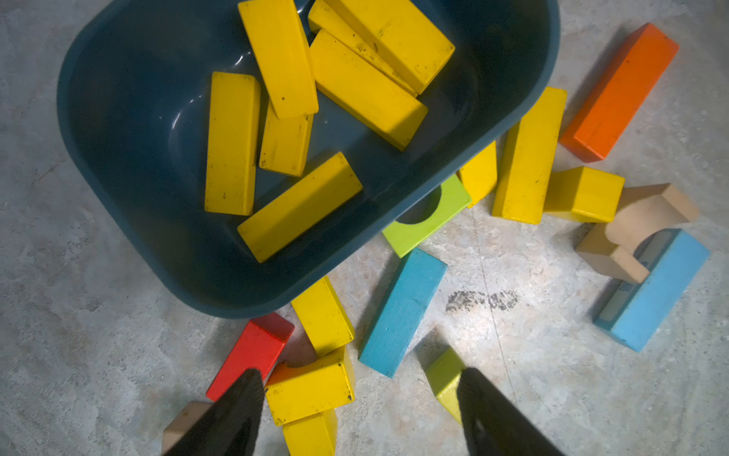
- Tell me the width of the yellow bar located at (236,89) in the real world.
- In reality, the yellow bar located at (236,89) is 1.3 in wide.
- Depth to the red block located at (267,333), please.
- The image puts the red block located at (267,333) at a depth of 6.8 in.
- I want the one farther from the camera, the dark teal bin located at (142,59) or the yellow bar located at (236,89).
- Of the dark teal bin located at (142,59) and the yellow bar located at (236,89), the one sitting further away is the yellow bar.
